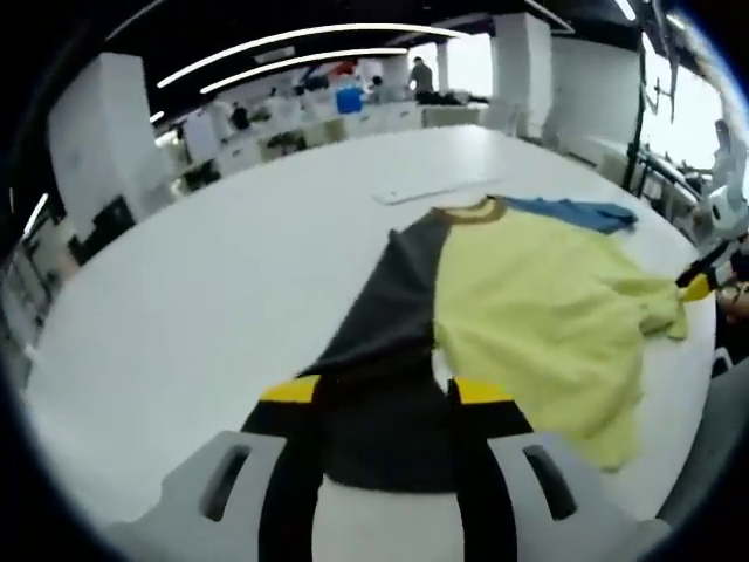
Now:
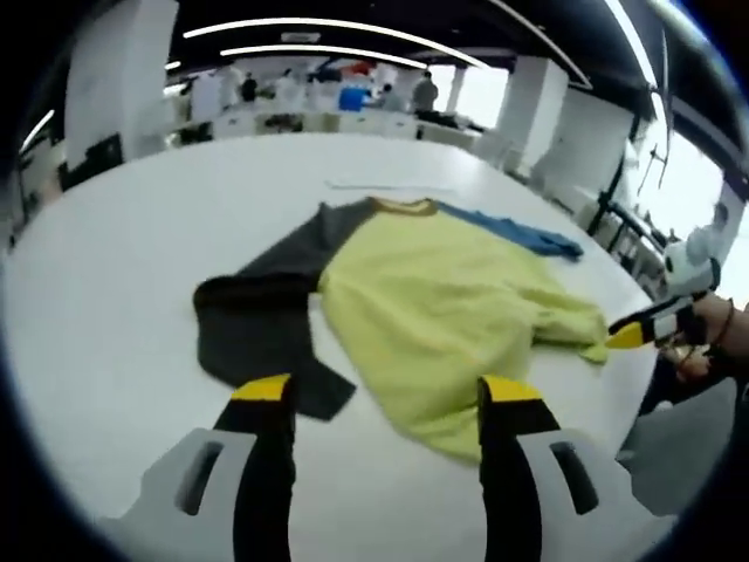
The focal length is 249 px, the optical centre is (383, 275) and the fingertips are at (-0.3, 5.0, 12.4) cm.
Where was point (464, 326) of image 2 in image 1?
[590, 345]
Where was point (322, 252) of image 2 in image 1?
[423, 296]
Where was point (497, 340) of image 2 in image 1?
[627, 356]
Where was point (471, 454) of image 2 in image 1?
[616, 466]
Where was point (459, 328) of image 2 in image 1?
[586, 349]
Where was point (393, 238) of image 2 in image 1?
[480, 255]
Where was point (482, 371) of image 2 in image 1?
[620, 391]
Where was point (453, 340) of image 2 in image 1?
[584, 363]
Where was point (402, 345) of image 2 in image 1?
[541, 383]
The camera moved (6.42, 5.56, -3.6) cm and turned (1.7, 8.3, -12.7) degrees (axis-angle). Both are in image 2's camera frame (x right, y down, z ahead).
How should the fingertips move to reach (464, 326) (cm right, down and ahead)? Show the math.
Same point in image 1: (590, 345)
Lens distortion: too large to triangulate
Depth ≈ 20.8 cm
Right of the camera ≈ 7.1 cm
Down from the camera ≈ 4.5 cm
Offset = (right, down, depth) − fingertips = (7.1, 4.5, 20.8) − (-0.3, 5.0, 12.4) = (7.4, -0.5, 8.4) cm
Between the fingers? no
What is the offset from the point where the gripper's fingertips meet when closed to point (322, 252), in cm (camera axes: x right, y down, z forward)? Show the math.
Same point in image 1: (423, 296)
Lens distortion: small
Corrected for the turn = (423, 296) rotated by (-1.7, -8.3, 12.7) degrees = (381, 307)
Shift in x = 381 − 322 = 59 px
Pixels from centre = 381 − 383 = -2 px
Depth = (focal length × move right − pixels from centre × move ahead) / shift = (249 × 6.42 − (-2) × (-3.6)) / 59 = (1598.58 − 7.2) / 59 = 1591.38 / 59 = 27.0 cm
Right of the camera ≈ -6.8 cm
Down from the camera ≈ -2.5 cm
Offset = (right, down, depth) − fingertips = (-6.8, -2.5, 27.0) − (-0.3, 5.0, 12.4) = (-6.5, -7.5, 14.6) cm
Between the fingers? no
